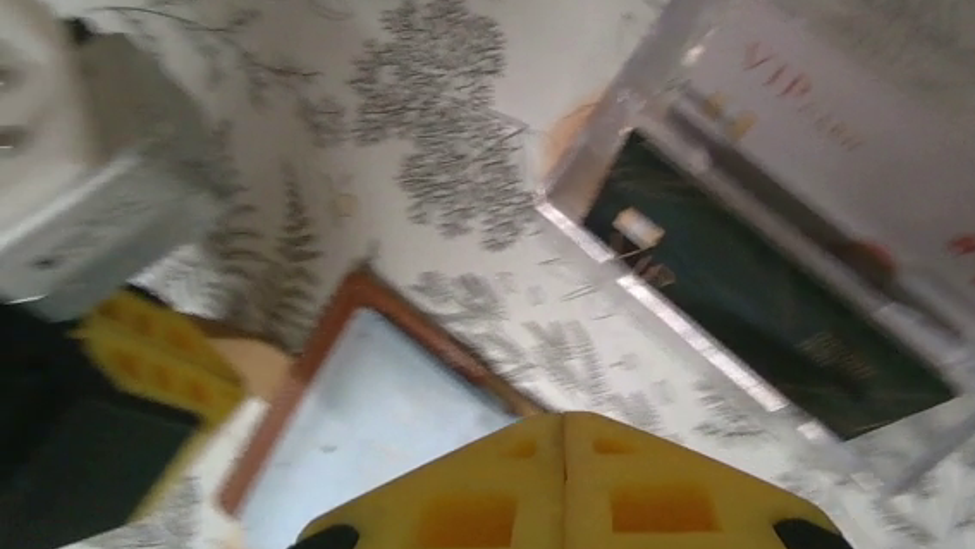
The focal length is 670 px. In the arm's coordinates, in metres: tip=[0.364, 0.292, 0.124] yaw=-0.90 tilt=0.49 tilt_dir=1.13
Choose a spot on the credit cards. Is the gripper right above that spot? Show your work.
Credit cards: at (783, 319)
Spot straight below the gripper: (644, 306)
Error right in the image: about 0.037 m
Error up in the image: about 0.004 m
Image right, in the arm's axes = (cos(yaw), sin(yaw)) = (cos(-0.90), sin(-0.90)) = (0.622, -0.783)
Image up, in the arm's axes = (-sin(yaw), cos(yaw)) = (0.783, 0.622)
Move = error right * image right + error up * image up = 0.037 * (0.622, -0.783) + 0.004 * (0.783, 0.622) = (0.026, -0.026) m
Target = tip + move = (0.364, 0.292) + (0.026, -0.026) = (0.390, 0.266) m
Length of the move = sqrt(0.026^2 + (-0.026)^2) = 0.037 m
Lined up (within 0.02 m)? 0.037 >= 0.02, so no
